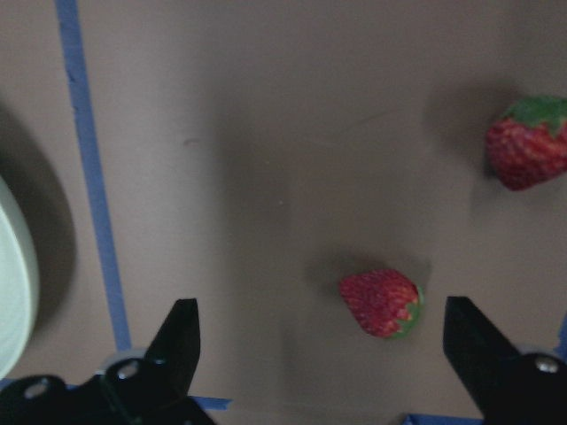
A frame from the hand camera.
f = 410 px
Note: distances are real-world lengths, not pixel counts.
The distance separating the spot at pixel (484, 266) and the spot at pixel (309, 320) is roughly 0.091 m.
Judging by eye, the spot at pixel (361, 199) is 0.189 m from the camera.
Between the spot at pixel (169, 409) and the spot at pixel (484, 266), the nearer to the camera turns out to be the spot at pixel (169, 409).
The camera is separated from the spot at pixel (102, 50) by 0.176 m.
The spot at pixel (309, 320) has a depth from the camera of 0.220 m.
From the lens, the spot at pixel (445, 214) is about 0.188 m away.
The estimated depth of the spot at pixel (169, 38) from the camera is 0.171 m.
